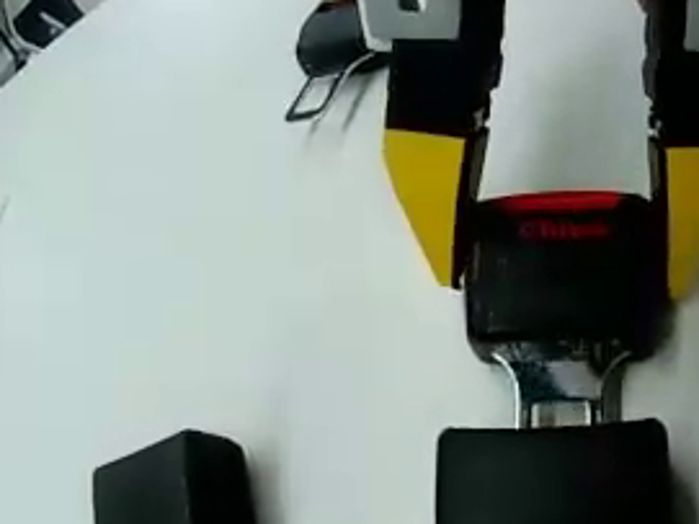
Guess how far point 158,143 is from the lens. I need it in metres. I'd estimate 0.30 m.
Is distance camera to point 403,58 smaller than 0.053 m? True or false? False
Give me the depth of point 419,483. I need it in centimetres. About 14 cm.
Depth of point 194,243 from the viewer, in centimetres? Somewhere near 23 cm.
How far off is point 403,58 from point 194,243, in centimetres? That's roughly 13 cm.
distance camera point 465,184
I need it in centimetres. 14 cm or so.
